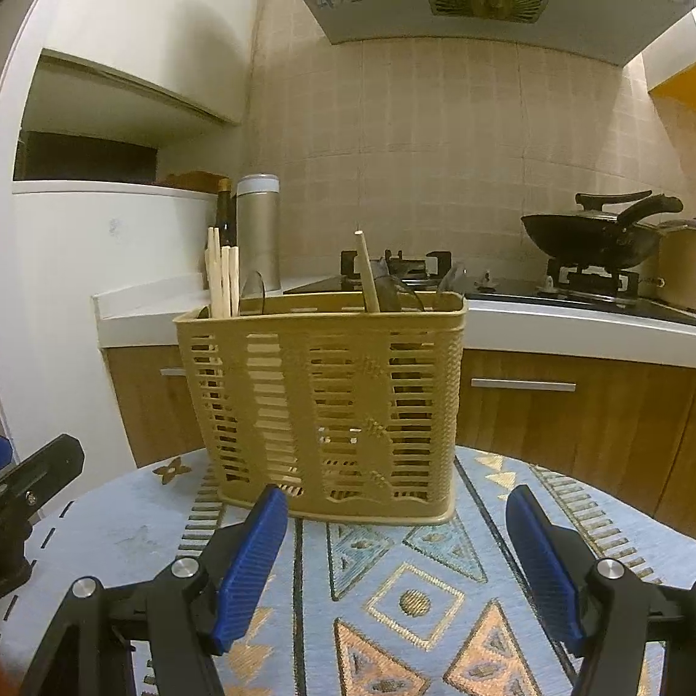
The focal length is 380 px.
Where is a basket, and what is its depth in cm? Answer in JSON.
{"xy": [334, 403], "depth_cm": 21.9}
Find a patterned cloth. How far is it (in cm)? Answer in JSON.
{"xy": [395, 664], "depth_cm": 15.6}
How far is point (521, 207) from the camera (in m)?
0.894
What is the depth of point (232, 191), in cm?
80.8
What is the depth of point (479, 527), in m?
0.249
